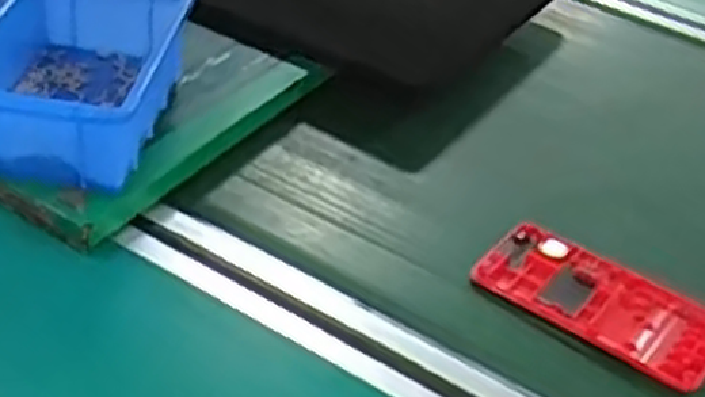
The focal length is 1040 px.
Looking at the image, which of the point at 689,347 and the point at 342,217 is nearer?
the point at 689,347

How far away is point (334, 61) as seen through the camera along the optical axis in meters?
0.669

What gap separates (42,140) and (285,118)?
6.48 inches

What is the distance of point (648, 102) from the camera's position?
704 mm

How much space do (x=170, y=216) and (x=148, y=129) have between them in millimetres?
52

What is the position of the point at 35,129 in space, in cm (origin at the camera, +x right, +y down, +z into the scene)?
(-15.5, -3.4, 50.1)

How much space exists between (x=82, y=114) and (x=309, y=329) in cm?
15.2

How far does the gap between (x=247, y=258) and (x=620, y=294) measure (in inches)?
7.51

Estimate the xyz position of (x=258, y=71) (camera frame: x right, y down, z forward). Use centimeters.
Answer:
(-5.8, -7.8, 63.5)

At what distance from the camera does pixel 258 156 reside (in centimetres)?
59.8

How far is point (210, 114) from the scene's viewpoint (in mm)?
589

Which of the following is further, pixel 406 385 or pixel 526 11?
pixel 526 11

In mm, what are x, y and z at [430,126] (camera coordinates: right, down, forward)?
(48, -44, 639)

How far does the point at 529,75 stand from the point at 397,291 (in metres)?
0.240

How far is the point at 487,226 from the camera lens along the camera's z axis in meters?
0.572

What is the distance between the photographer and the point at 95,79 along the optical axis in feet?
1.952

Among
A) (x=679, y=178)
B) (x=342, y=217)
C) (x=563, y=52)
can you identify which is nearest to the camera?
(x=342, y=217)

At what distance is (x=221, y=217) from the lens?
553mm

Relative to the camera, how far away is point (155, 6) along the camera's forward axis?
1.935 feet

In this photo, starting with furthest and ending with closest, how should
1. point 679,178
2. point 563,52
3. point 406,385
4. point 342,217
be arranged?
point 563,52, point 679,178, point 342,217, point 406,385

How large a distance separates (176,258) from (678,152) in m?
0.324

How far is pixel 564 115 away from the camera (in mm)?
669

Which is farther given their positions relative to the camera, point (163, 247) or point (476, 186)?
point (476, 186)
